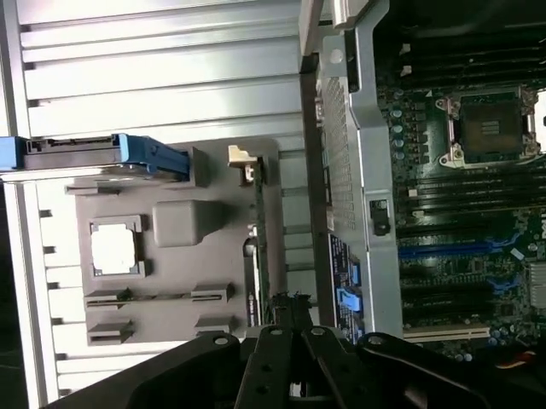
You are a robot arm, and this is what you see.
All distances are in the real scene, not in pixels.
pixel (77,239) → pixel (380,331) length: 33 centimetres.
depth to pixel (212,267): 35 centimetres.
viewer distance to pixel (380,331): 19 centimetres.
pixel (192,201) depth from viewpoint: 21 centimetres.
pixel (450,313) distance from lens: 33 centimetres.
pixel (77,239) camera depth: 36 centimetres.
